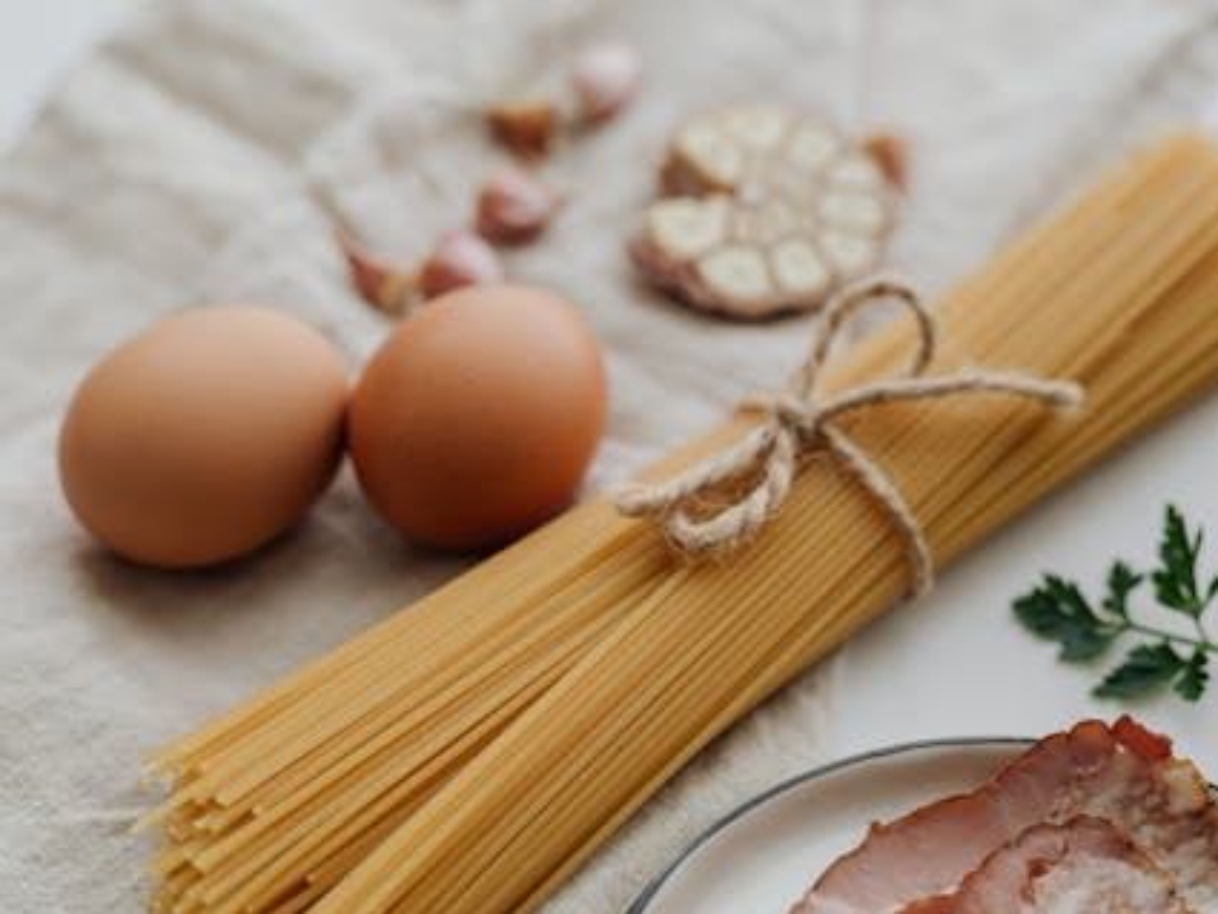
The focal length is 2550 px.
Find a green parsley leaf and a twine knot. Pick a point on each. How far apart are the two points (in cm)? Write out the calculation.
Green parsley leaf: pixel (1185, 568), depth ≈ 44.7 cm
Twine knot: pixel (809, 428), depth ≈ 45.5 cm
Difference across the image ≈ 7.0 cm
Depth difference = 45.5 − 44.7 = 0.8 cm
Straight-line distance = √(difference across the image² + depth difference²) = √(7.0² + 0.8²) = 7.0 cm
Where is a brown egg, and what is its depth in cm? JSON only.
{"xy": [204, 436], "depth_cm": 44.2}
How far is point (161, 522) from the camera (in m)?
0.447
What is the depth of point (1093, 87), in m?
0.552
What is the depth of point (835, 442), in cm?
45.6
